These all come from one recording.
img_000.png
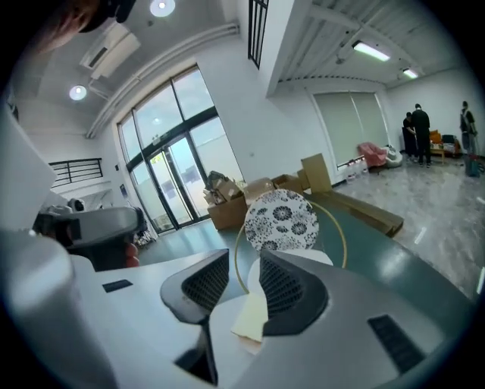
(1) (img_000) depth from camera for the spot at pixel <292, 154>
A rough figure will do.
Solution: about 2.4 m
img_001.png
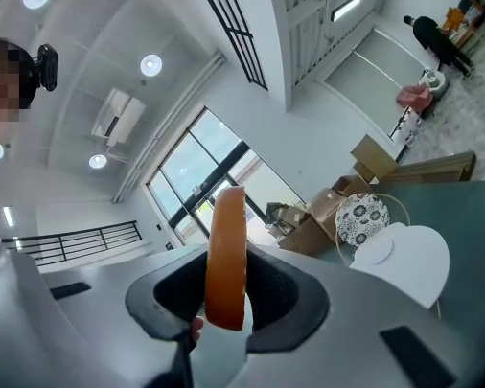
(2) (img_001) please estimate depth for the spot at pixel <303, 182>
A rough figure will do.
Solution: about 3.0 m
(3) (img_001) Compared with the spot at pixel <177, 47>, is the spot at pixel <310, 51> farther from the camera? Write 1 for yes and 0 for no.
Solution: 0
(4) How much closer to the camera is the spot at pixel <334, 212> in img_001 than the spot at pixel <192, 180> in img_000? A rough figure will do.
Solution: 1.0 m
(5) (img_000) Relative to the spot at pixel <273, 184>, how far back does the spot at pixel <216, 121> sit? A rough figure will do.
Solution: about 0.6 m
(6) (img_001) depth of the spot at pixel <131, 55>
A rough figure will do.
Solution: about 1.9 m
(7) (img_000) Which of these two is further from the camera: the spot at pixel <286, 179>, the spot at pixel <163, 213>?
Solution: the spot at pixel <163, 213>
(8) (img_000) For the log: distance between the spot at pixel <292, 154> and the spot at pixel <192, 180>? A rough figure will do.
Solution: about 2.6 m
